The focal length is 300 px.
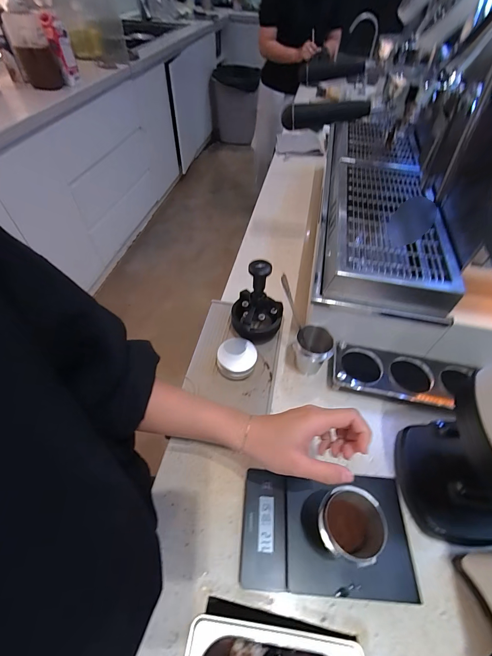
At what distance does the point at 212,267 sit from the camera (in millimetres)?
1773

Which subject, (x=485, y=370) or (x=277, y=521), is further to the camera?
(x=277, y=521)

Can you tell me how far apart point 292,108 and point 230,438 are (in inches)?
17.59

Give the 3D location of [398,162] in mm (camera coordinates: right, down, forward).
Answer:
(314, -340, 627)

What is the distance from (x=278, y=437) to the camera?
0.286 metres

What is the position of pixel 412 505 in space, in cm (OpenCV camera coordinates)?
(21.1, 22.4, 38.5)

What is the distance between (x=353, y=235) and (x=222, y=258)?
136.3cm

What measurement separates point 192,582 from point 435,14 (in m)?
0.718

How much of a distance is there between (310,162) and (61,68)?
109.8 centimetres

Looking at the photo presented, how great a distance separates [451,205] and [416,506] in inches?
18.03

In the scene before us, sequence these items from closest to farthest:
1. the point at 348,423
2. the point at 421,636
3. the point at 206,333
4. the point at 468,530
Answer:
the point at 348,423, the point at 421,636, the point at 468,530, the point at 206,333

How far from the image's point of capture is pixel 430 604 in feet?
1.079

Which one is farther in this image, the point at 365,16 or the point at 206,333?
the point at 365,16

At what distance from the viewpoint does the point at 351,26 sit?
4.224 feet

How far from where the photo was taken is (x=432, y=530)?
0.358m

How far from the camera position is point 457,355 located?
46.0 cm

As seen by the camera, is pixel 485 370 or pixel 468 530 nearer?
pixel 485 370

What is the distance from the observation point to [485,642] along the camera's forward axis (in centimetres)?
31.2

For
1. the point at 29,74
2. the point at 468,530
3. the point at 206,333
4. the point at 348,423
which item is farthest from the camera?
the point at 29,74

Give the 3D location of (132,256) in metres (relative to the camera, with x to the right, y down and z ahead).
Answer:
(-0.689, -0.434, 1.838)

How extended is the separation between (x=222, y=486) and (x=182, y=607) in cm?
12.2

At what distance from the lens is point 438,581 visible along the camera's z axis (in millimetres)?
342

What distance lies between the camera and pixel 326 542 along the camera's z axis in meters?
0.294
